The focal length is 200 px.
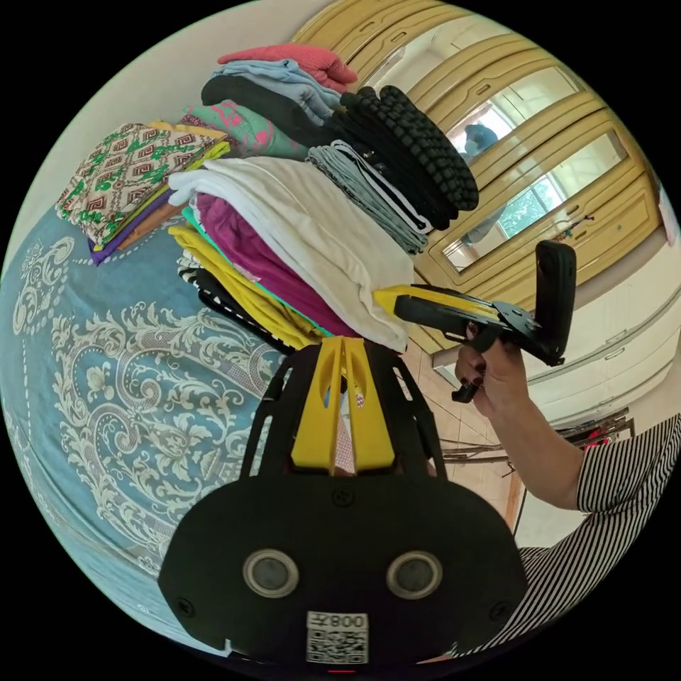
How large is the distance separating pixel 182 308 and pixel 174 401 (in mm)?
178

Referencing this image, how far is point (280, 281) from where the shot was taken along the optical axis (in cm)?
28.7

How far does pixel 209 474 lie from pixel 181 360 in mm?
207

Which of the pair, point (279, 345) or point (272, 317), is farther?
point (279, 345)

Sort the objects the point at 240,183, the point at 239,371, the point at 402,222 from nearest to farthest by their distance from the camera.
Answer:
the point at 240,183 → the point at 239,371 → the point at 402,222

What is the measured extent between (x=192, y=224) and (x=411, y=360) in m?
1.768

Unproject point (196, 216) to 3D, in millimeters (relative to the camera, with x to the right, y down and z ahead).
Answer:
(-245, -219, 240)

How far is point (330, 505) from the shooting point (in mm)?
45

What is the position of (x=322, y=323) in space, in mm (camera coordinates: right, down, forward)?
(-31, -37, 316)

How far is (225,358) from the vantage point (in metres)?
0.340

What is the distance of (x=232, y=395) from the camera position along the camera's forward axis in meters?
0.321

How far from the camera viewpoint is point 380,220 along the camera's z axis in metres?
0.540

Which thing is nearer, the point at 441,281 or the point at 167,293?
the point at 167,293

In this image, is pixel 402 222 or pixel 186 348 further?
pixel 402 222

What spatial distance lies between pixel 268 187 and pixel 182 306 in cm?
27.5

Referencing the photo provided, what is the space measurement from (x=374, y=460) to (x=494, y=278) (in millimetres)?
1649

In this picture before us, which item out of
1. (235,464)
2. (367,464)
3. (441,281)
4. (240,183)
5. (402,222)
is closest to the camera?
(367,464)

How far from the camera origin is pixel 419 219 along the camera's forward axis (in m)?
0.508

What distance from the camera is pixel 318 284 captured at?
269 millimetres

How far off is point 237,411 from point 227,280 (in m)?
0.229

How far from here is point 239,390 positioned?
331 millimetres

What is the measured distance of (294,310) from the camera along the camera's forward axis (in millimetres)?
317

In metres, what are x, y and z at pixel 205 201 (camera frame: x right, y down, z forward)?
(-0.208, -0.221, 0.211)
